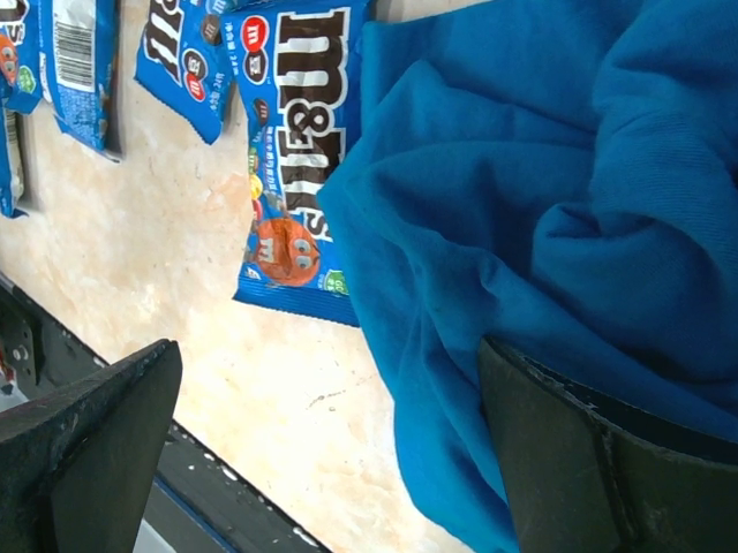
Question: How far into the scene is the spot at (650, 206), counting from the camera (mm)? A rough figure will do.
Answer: 102

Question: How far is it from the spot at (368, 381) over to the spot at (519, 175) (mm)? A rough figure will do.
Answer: 128

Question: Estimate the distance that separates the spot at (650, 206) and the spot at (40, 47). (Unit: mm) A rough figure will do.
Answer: 304

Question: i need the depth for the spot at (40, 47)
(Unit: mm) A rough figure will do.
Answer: 260

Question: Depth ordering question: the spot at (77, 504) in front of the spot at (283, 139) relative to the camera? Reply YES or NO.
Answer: YES

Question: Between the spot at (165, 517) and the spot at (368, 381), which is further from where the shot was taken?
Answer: spot at (165, 517)

